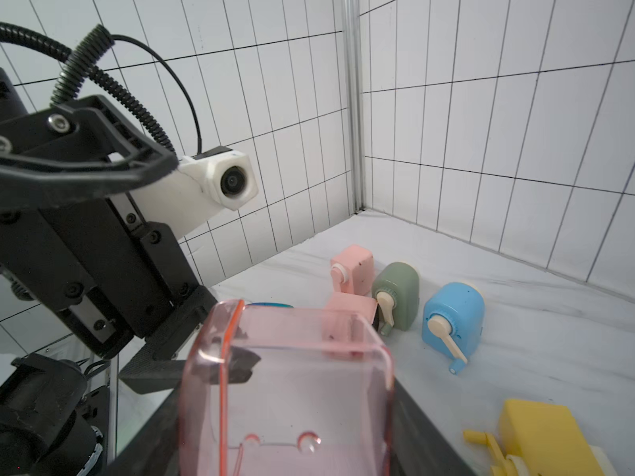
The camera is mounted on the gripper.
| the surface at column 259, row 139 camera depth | 634 millimeters |
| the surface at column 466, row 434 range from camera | 312 millimeters |
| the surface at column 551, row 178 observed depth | 492 millimeters |
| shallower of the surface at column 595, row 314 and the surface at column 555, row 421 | the surface at column 555, row 421 |
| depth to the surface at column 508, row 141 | 520 millimeters |
